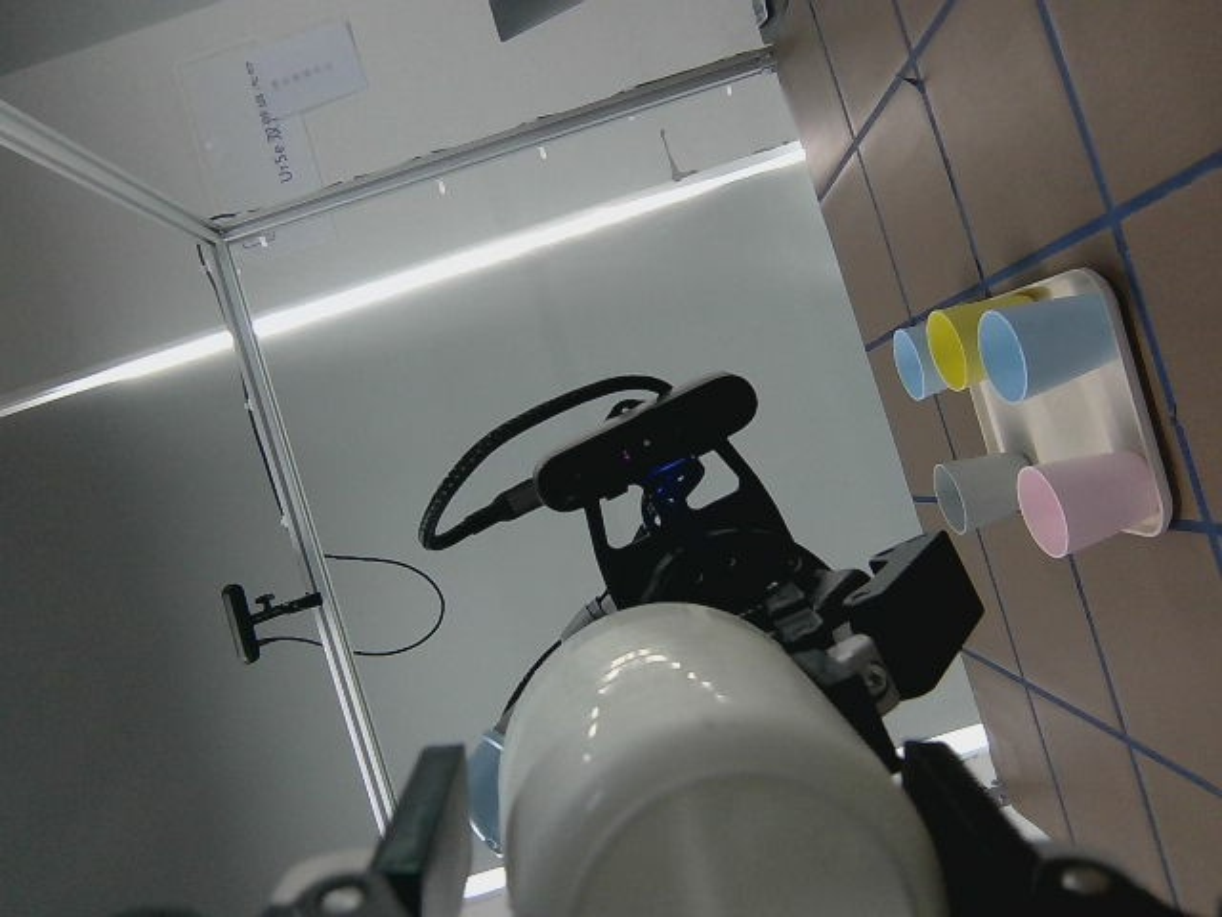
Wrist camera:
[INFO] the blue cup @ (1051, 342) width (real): 6.4 centimeters
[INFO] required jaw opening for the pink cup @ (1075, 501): 6.4 centimeters
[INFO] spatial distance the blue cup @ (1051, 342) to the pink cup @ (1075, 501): 12.3 centimeters
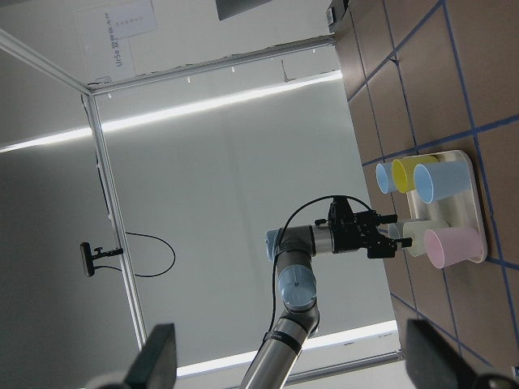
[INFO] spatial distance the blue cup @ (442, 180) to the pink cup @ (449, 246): 12.5 centimeters
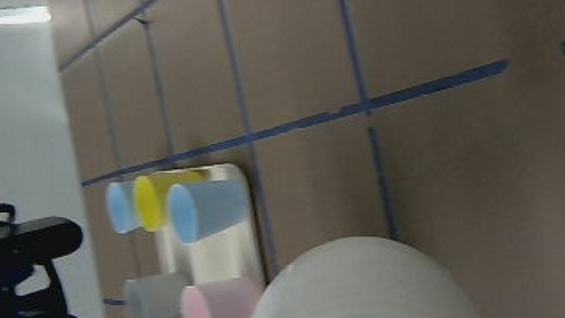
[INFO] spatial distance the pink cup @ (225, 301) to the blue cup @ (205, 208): 12.0 centimeters
